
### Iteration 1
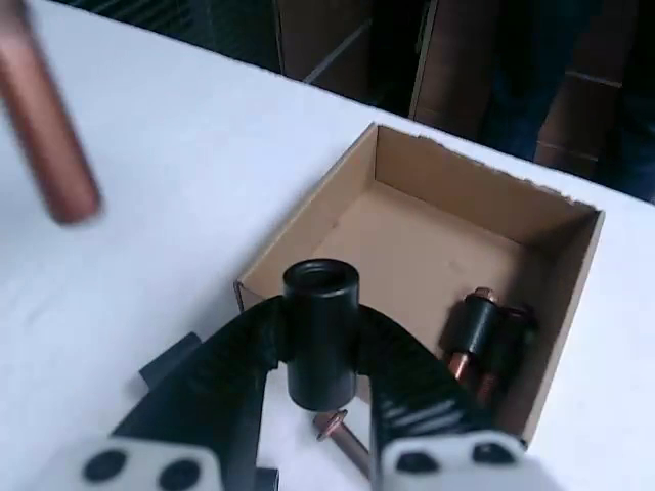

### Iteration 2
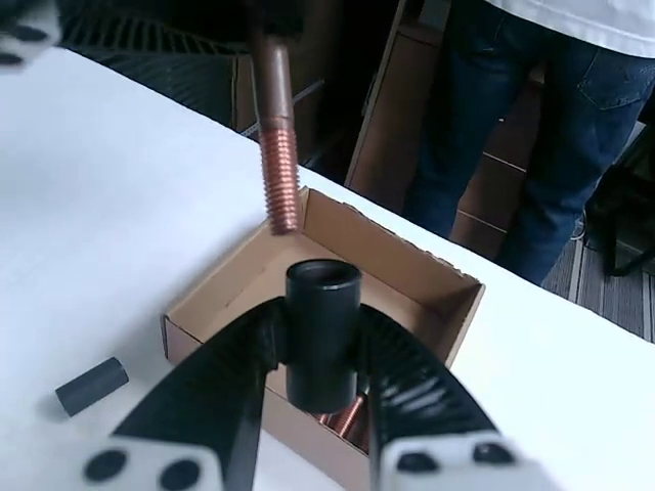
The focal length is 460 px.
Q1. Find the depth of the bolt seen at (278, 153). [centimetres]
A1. 11.7

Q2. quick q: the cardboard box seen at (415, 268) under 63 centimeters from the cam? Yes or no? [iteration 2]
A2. yes

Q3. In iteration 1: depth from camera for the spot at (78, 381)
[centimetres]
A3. 24.8

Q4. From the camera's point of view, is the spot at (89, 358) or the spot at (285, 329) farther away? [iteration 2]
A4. spot at (89, 358)

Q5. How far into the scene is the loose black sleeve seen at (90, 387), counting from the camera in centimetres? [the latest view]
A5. 26.1

